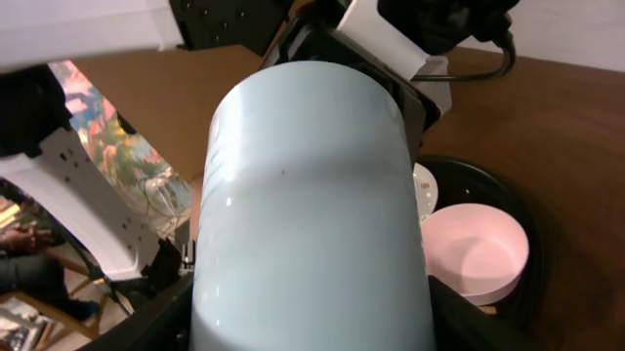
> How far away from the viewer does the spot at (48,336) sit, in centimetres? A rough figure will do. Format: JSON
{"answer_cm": 194}
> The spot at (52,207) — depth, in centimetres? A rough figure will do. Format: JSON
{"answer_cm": 34}
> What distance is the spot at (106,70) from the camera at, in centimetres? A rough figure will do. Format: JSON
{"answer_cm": 83}
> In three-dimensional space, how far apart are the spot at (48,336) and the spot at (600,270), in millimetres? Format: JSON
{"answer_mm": 2660}
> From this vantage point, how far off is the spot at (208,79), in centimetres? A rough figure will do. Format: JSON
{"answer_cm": 91}
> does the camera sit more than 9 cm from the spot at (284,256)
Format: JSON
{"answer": false}
